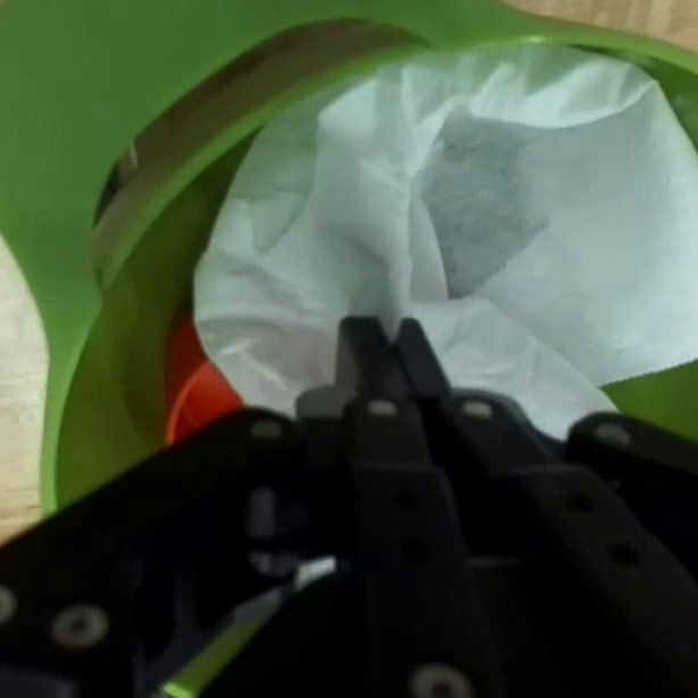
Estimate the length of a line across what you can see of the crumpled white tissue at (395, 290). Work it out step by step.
True size ≈ 10.9 cm
Opposite edges: (230, 383), (682, 130)
Size in the image = √((682 − 230)² + (383 − 130)²) = 518 px
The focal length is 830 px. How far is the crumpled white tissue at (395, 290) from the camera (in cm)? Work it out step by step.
Distance = focal length × true size ÷ size in the image = 830 × 10.9 ÷ 518 = 17.5 cm
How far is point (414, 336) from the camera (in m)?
0.157
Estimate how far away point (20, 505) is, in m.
0.273
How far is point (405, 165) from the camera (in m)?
0.168
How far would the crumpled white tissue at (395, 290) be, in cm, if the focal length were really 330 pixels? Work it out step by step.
Distance = focal length × true size ÷ size in the image = 330 × 10.9 ÷ 518 = 6.9 cm
